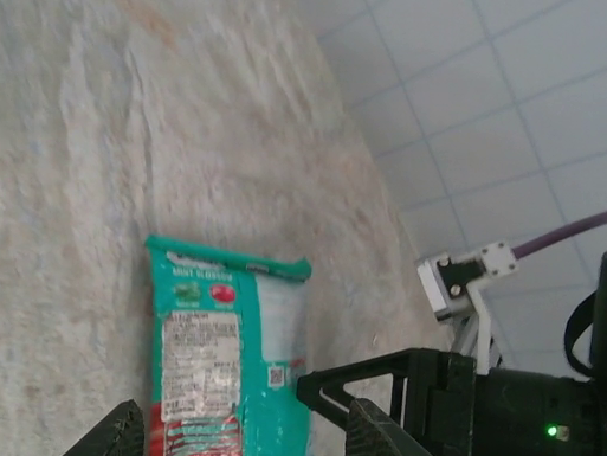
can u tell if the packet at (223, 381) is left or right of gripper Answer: left
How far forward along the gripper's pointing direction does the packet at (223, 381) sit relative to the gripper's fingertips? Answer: 13.5 cm
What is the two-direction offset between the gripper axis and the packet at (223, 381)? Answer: left 1.1 cm and down 10.8 cm
